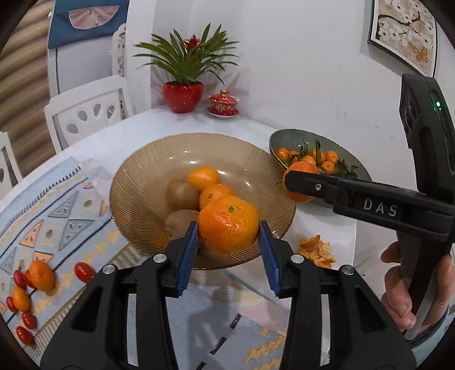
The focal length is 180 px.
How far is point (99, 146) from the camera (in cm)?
39.6
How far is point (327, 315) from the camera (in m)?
0.154
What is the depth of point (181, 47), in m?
0.472
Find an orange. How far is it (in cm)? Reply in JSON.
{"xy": [228, 221], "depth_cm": 11.0}
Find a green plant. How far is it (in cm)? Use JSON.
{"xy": [190, 58], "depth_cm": 46.8}
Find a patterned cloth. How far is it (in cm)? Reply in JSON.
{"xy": [223, 325], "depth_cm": 14.6}
